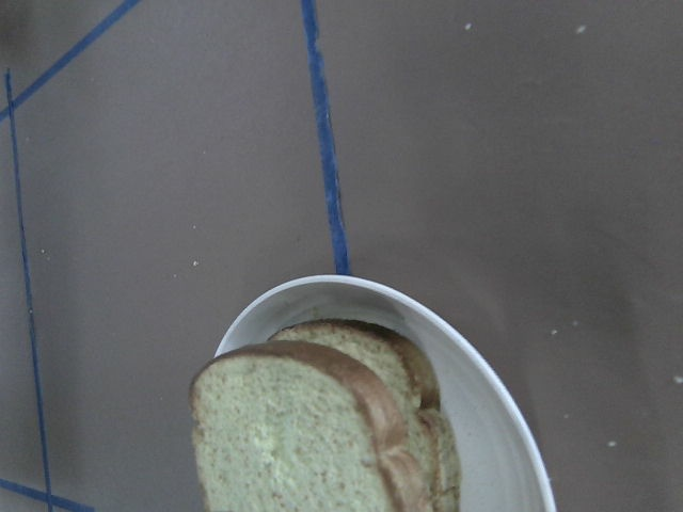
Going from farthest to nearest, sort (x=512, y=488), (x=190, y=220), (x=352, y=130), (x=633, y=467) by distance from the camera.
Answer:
1. (x=190, y=220)
2. (x=352, y=130)
3. (x=512, y=488)
4. (x=633, y=467)

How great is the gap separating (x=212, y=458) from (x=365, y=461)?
7.2 cm

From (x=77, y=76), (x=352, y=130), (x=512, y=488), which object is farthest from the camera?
(x=77, y=76)

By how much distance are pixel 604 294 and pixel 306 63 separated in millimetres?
192

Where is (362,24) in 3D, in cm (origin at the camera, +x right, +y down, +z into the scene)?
(1.0, -11.8, 25.3)

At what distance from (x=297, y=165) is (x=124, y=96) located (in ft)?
0.633

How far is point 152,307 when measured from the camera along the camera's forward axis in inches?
14.65

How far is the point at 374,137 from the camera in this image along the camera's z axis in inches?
9.87

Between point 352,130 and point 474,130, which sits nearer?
point 474,130

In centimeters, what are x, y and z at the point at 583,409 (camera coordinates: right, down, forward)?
(9.6, 6.2, 19.6)

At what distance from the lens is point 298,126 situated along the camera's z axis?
0.919ft

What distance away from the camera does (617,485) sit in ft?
0.623

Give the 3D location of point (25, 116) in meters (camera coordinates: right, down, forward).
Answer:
(-0.322, -0.140, 0.499)

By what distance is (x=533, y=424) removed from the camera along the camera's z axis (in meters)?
0.208

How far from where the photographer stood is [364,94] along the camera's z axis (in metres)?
0.253

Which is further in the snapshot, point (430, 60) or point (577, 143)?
point (430, 60)

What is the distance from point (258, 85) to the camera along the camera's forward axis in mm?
298

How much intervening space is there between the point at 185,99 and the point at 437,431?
0.268 m

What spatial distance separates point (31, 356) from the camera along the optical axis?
50.9 cm

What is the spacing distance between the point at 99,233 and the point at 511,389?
1.154 feet

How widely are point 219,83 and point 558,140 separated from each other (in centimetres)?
21.5

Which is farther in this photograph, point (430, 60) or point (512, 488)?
point (430, 60)

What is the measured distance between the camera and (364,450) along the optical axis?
0.551 ft
